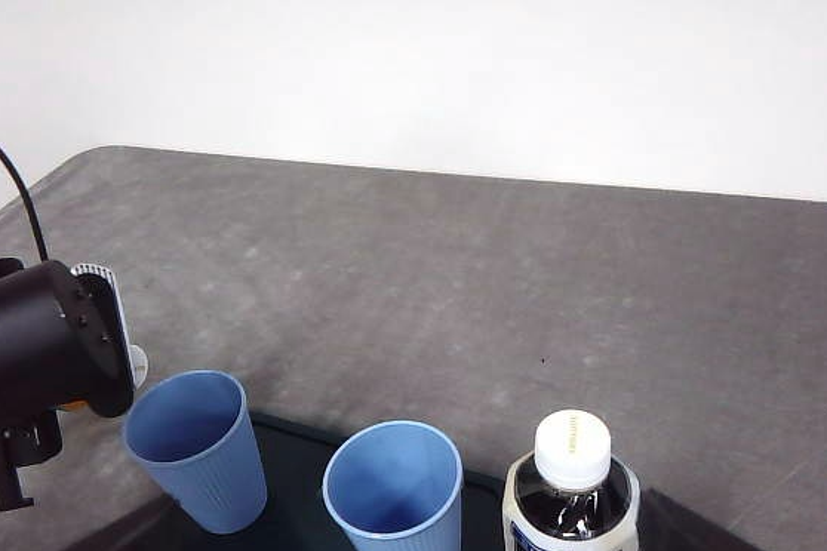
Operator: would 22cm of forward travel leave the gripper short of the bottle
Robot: no
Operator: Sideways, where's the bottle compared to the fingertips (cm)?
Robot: right: 6.7
